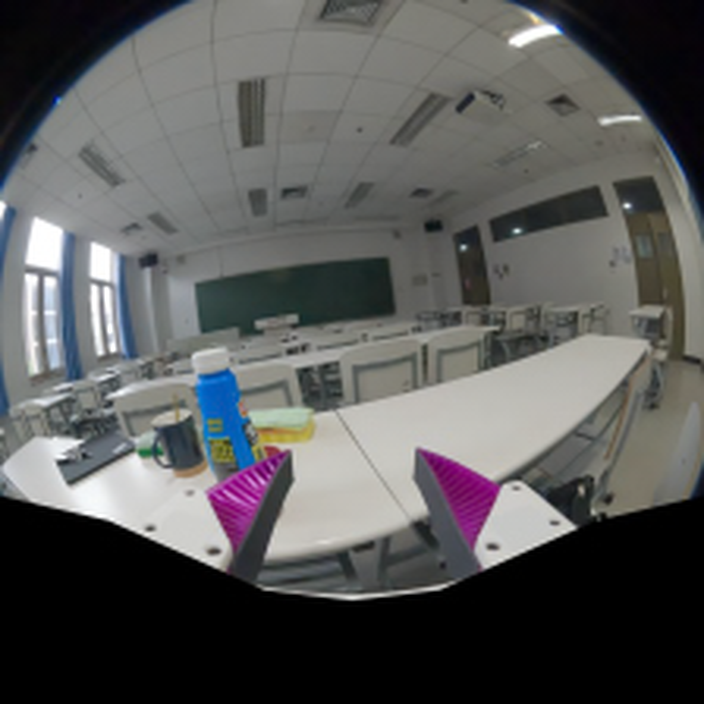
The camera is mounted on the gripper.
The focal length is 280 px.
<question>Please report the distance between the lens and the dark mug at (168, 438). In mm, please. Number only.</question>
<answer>349</answer>
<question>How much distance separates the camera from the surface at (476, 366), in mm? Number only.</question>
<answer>1585</answer>
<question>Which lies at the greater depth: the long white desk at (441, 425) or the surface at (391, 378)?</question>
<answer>surface at (391, 378)</answer>
